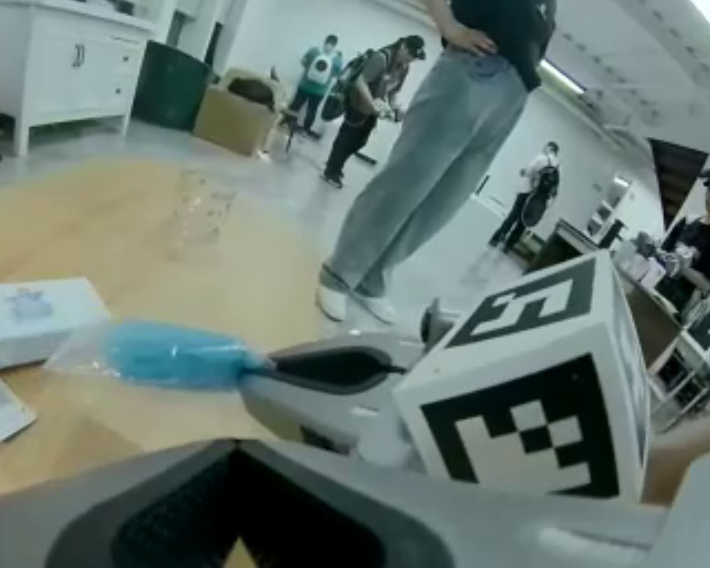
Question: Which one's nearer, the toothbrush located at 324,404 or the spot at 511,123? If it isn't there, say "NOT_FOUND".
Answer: NOT_FOUND

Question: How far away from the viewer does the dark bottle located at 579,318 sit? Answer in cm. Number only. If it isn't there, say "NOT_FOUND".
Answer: NOT_FOUND

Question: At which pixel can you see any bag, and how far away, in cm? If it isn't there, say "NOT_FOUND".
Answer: 165,353, 17.8 centimetres

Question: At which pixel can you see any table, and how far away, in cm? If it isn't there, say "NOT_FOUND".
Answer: 163,269, 37.2 centimetres

